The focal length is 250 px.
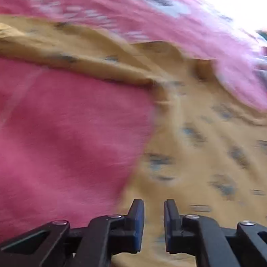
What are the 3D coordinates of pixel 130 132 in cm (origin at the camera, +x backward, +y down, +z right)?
(-24.3, -0.2, -0.3)

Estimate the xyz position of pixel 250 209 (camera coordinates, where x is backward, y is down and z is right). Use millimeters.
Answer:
(-252, 84, 131)

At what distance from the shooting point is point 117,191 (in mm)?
196

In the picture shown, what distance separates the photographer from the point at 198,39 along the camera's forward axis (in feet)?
1.647

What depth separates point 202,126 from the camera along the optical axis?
304 millimetres

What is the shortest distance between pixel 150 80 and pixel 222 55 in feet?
0.997

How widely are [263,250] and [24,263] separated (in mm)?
75

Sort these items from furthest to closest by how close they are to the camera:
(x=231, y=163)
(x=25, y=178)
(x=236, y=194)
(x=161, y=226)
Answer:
(x=231, y=163), (x=236, y=194), (x=161, y=226), (x=25, y=178)

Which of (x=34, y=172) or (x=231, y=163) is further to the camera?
(x=231, y=163)

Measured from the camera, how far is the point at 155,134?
0.251 metres

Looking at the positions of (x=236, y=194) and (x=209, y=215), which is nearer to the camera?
(x=209, y=215)

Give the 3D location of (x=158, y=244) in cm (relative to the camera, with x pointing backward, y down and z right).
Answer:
(-17.9, 8.4, 1.9)

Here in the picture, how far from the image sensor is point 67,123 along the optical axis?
0.214 metres

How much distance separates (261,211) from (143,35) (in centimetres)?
31.2

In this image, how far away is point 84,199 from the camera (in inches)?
7.00

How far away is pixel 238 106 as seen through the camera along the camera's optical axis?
38.3 centimetres

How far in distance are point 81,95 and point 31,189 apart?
4.42 inches

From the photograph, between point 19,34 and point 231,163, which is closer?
point 19,34

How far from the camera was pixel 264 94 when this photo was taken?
1.647ft

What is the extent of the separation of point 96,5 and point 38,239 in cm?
39.9

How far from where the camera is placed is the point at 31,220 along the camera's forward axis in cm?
14.6

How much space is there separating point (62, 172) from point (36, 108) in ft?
0.210

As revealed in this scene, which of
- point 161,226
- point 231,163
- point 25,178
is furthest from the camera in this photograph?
point 231,163
